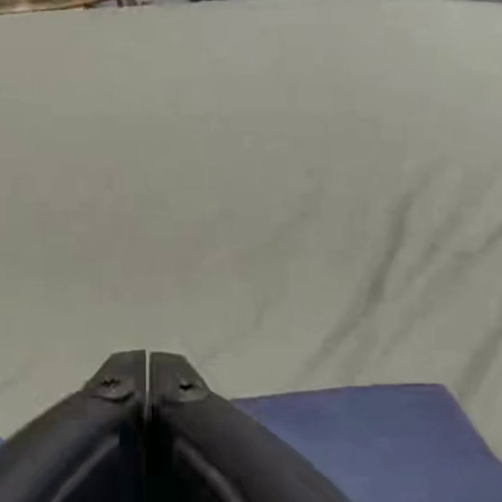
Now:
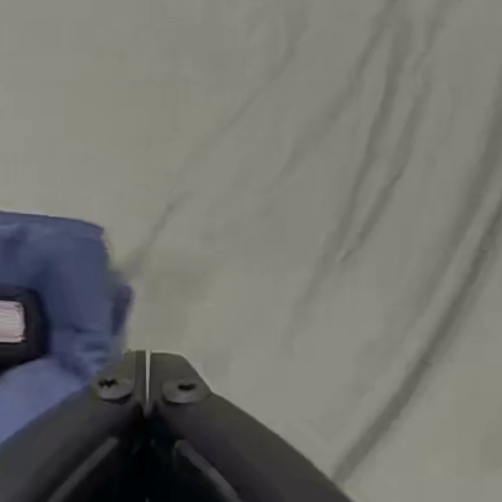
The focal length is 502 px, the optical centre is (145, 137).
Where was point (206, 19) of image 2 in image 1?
[190, 242]
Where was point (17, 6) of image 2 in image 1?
[9, 118]
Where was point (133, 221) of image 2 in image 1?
hidden
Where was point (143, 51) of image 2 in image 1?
[121, 249]
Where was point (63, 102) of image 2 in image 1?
[29, 268]
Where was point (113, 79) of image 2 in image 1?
[85, 267]
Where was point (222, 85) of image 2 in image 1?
[187, 327]
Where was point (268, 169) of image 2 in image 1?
hidden
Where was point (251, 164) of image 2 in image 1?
hidden
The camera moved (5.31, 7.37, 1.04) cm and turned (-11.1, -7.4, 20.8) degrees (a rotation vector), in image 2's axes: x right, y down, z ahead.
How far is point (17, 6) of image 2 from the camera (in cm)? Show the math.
In image 1: (9, 118)
Lens distortion: too large to triangulate
Estimated depth ≈ 62.3 cm
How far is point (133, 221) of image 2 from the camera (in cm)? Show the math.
In image 1: hidden, so can't triangulate
Estimated depth ≈ 27.7 cm
